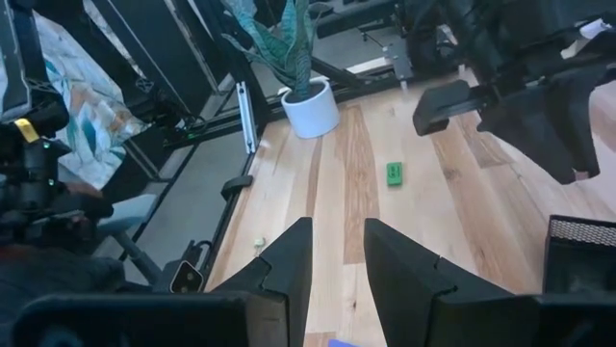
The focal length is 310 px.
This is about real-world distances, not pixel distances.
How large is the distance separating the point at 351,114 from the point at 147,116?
46.9cm

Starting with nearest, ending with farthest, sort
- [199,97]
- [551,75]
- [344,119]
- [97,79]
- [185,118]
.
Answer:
1. [551,75]
2. [344,119]
3. [185,118]
4. [97,79]
5. [199,97]

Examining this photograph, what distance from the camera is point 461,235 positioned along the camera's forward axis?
1.087 feet

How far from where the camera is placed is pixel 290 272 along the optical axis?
0.220ft

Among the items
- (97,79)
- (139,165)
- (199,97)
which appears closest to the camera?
(97,79)

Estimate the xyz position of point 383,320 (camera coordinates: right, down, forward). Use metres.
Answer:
(0.021, 0.040, 0.087)

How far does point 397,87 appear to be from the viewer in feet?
2.07

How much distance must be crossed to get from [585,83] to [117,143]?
255.5 cm

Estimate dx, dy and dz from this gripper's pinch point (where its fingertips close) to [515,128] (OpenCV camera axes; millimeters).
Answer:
(158, -57, 145)

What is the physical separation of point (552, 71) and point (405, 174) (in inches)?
8.48

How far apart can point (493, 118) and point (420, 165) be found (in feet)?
0.59

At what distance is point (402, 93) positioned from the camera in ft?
1.98

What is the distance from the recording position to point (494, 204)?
34.6cm

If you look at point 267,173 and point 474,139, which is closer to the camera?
point 474,139

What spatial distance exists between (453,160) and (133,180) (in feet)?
8.10

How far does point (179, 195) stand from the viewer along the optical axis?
2302mm

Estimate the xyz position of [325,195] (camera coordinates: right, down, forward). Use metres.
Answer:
(0.024, 0.028, 0.458)

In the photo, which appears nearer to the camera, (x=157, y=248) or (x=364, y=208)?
(x=364, y=208)

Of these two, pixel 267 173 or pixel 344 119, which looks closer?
pixel 267 173

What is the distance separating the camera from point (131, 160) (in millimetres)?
2362

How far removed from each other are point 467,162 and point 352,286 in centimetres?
22.4

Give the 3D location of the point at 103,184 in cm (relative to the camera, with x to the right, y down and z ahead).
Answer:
(-136.6, 5.9, 206.2)

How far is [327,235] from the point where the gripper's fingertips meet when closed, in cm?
29.5

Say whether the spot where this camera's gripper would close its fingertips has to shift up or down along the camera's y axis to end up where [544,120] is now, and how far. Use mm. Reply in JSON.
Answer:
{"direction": "up", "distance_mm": 61}

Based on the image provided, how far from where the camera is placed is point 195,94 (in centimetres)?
335.3

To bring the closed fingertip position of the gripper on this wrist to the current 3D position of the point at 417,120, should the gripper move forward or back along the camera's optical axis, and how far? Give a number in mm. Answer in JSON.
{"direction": "forward", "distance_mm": 158}

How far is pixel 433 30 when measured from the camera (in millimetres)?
569
